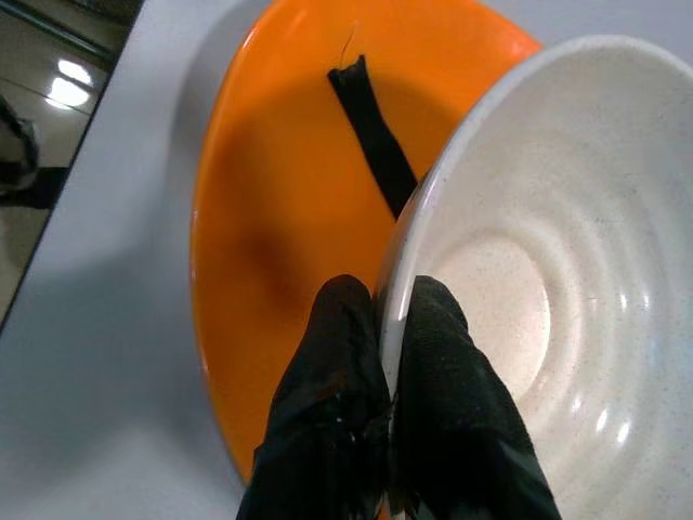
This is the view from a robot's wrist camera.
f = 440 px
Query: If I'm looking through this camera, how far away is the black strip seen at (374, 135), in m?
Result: 0.160
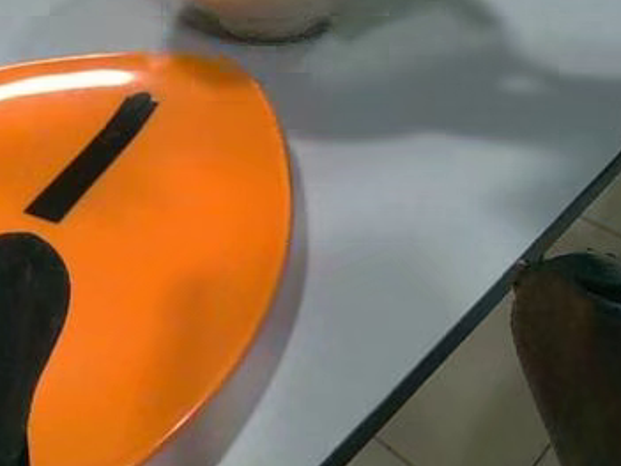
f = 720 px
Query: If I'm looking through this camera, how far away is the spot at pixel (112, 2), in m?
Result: 0.388
